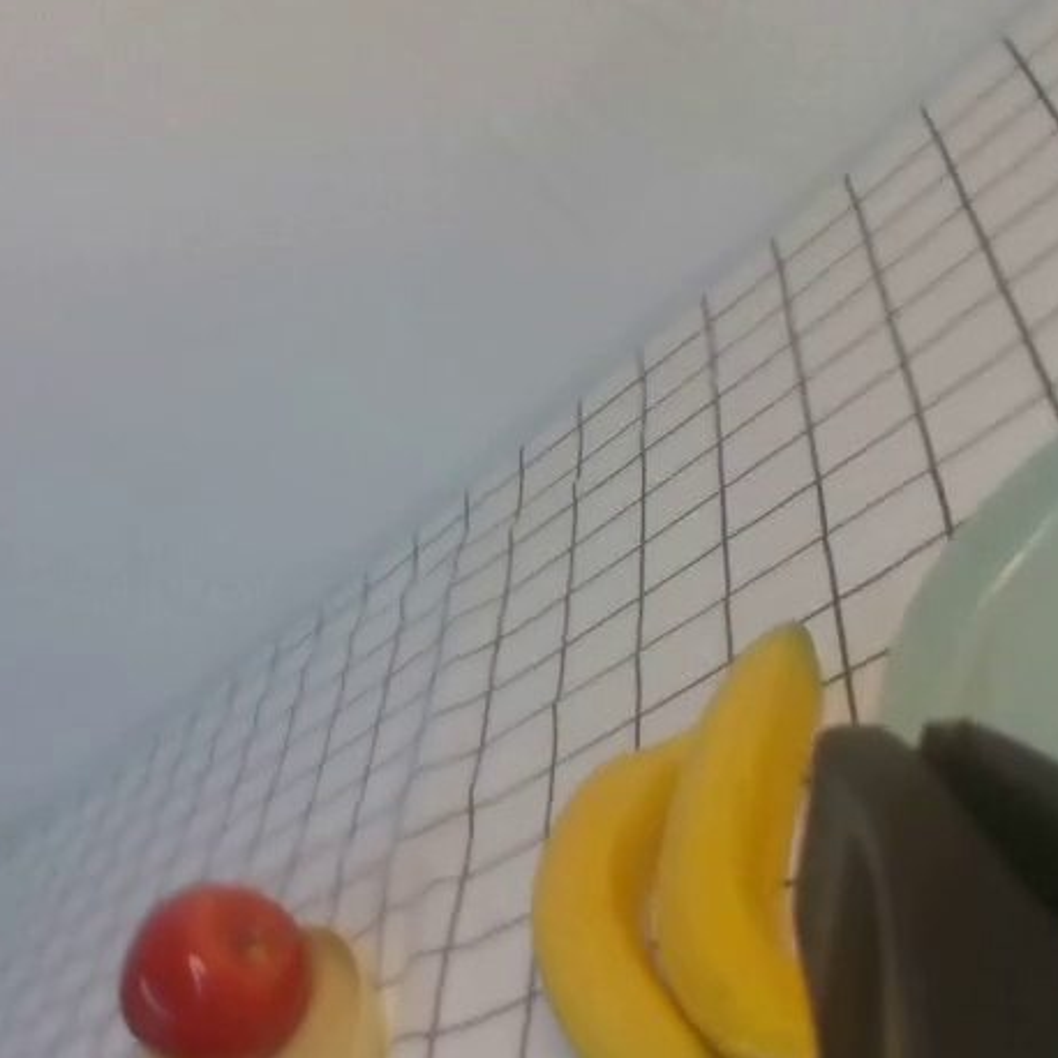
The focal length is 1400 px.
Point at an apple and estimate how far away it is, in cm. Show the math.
Location: (213, 982)
Opposite edges: (129, 947), (305, 1006)
Apparent span = √((305 - 129)² + (1006 - 947)²) = 186 px
Physical span ≈ 7.9 cm
Depth = focal length × physical span / apparent span = 1400 × 7.9 / 186 = 59.5 cm
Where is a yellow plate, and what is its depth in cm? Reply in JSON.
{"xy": [331, 1056], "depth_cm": 57.5}
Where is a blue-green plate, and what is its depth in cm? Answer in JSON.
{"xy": [1010, 645], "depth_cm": 46.1}
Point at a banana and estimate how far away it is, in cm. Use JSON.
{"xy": [629, 1033], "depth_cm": 42.5}
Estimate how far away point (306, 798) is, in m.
0.811
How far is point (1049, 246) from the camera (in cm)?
59.3
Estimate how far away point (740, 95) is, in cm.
74.4
